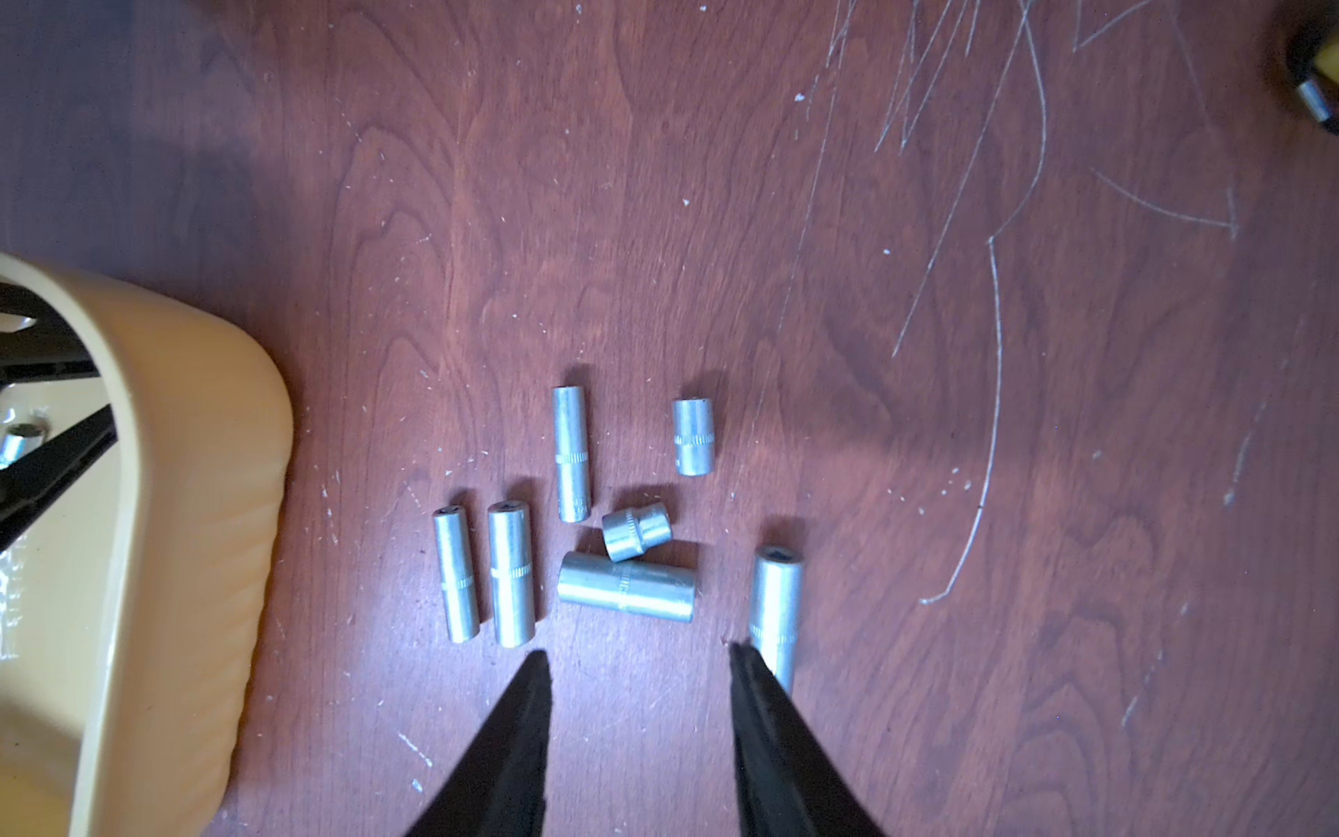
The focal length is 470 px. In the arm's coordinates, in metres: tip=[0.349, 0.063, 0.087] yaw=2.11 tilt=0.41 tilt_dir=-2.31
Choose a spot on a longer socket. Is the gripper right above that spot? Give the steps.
Longer socket: at (639, 588)
Going straight down, the gripper lands at: (680, 546)
Gap right in the picture ≈ -0.012 m
Gap up in the picture ≈ -0.009 m
Picture right, in the arm's axes = (cos(yaw), sin(yaw)) = (cos(2.11), sin(2.11)) = (-0.513, 0.858)
Picture up, in the arm's axes = (-sin(yaw), cos(yaw)) = (-0.858, -0.513)
Move = gap right × picture right + gap up × picture up = -0.012 × (-0.513, 0.858) + (-0.009) × (-0.858, -0.513) = (0.014, -0.006) m
Target = tip + move = (0.349, 0.063) + (0.014, -0.006) = (0.363, 0.057) m
Length of the move = √(0.014² + (-0.006)²) = 0.015 m
Lined up (within 0.02 m)? 0.015 < 0.02, so yes
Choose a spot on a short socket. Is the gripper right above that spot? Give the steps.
Short socket: at (634, 527)
Going straight down, the gripper lands at: (680, 546)
Gap right in the picture ≈ -0.014 m
Gap up in the picture ≈ 0.010 m
Picture right, in the arm's axes = (cos(yaw), sin(yaw)) = (cos(2.11), sin(2.11)) = (-0.513, 0.858)
Picture up, in the arm's axes = (-sin(yaw), cos(yaw)) = (-0.858, -0.513)
Move = gap right × picture right + gap up × picture up = -0.014 × (-0.513, 0.858) + 0.010 × (-0.858, -0.513) = (-0.001, -0.017) m
Target = tip + move = (0.349, 0.063) + (-0.001, -0.017) = (0.348, 0.046) m
Length of the move = √((-0.001)² + (-0.017)²) = 0.017 m
Lined up (within 0.02 m)? 0.017 < 0.02, so yes
